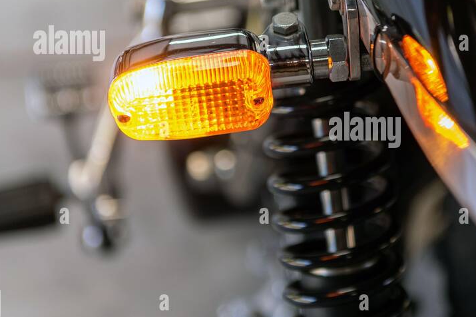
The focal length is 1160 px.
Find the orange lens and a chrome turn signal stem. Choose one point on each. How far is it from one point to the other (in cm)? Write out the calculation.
Orange lens: at (194, 96), depth ≈ 56.2 cm
Chrome turn signal stem: at (303, 53), depth ≈ 56.9 cm
Difference in the image plane ≈ 5.7 cm
Depth difference = 56.9 − 56.2 = 0.7 cm
Total distance = √(difference in the image plane² + depth difference²) = √(5.7² + 0.7²) = 5.7 cm
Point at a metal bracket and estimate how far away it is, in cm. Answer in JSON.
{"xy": [348, 20], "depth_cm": 57.3}
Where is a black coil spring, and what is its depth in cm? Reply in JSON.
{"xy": [342, 268], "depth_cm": 66.3}
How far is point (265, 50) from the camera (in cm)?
56.5
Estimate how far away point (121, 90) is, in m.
0.560
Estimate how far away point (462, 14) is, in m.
0.525
